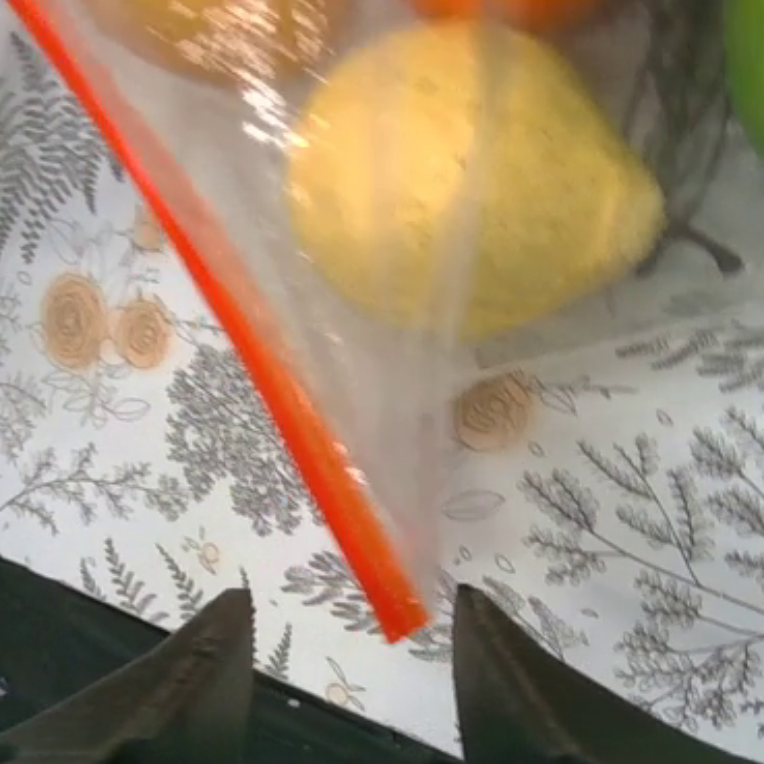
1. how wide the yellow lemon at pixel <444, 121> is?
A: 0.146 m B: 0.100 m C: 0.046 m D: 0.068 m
D
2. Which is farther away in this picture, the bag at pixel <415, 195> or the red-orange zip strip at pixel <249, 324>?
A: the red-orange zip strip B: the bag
A
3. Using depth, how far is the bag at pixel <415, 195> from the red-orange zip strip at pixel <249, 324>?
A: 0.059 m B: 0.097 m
A
